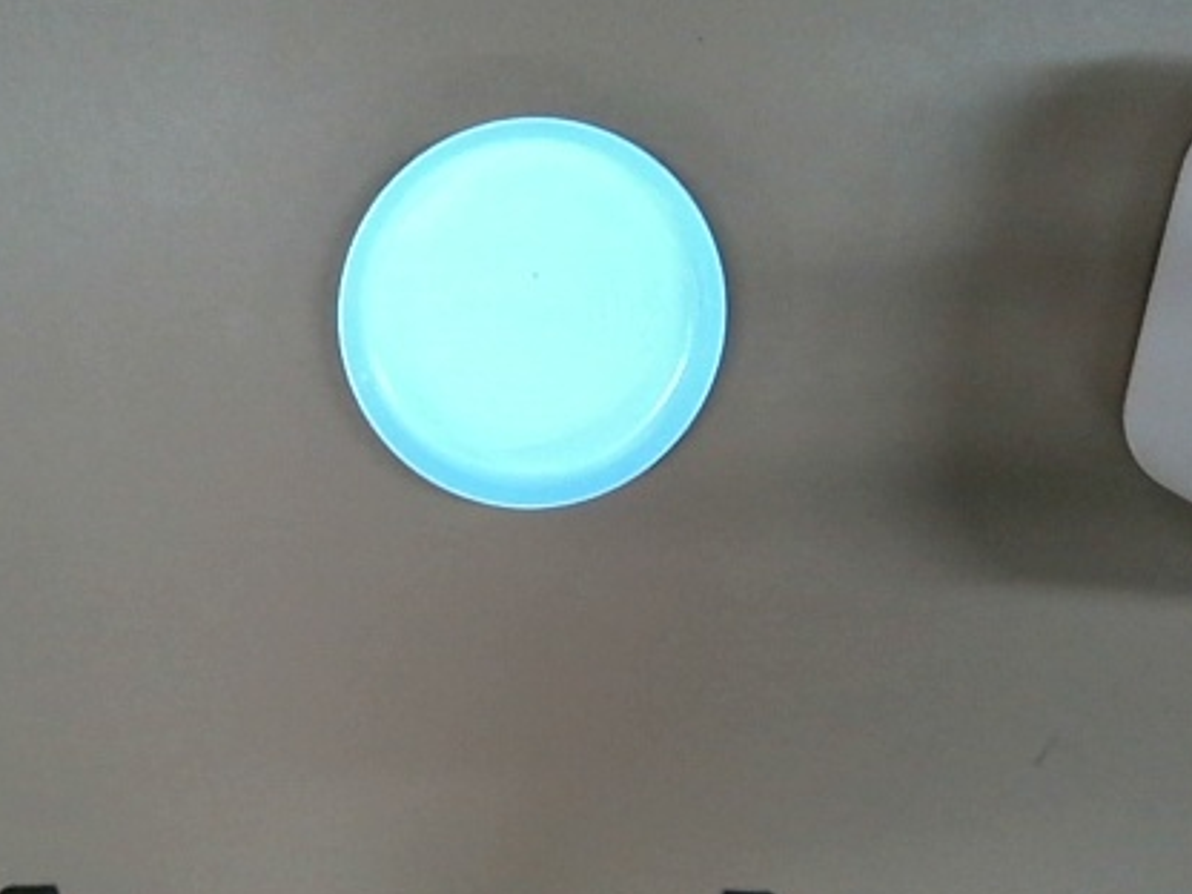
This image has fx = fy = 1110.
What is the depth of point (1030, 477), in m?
0.566
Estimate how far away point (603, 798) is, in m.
0.628
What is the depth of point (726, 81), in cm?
51.5
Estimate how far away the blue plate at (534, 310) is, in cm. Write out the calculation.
Real size: about 18.6 cm
Edges: (531, 118), (531, 508)
Apparent size = 508 - 118 = 390 px
Distance = focal length * real size / apparent size = 1110 * 18.6 / 390 = 52.9 cm
